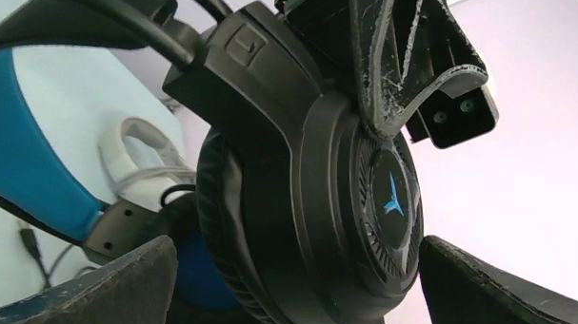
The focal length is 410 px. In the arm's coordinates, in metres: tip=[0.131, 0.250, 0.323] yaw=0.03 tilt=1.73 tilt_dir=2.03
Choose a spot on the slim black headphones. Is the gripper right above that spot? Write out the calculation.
Slim black headphones: at (294, 230)
Going straight down, the gripper lands at: (294, 241)
Gap right in the picture ≈ -0.017 m
Gap up in the picture ≈ -0.023 m (measured parallel to the ground, though from here the point appears above the landing spot)
Picture right, in the arm's axes = (cos(yaw), sin(yaw)) = (cos(0.03), sin(0.03)) = (1.000, 0.030)
Picture up, in the arm's axes = (-sin(yaw), cos(yaw)) = (-0.030, 1.000)
Move = gap right × picture right + gap up × picture up = -0.017 × (1.000, 0.030) + (-0.023) × (-0.030, 1.000) = (-0.016, -0.024) m
Target = tip + move = (0.131, 0.250) + (-0.016, -0.024) = (0.115, 0.226) m
Length of the move = √((-0.016)² + (-0.024)²) = 0.029 m
Lined up (within 0.02 m)? 0.029 ≥ 0.02, so no
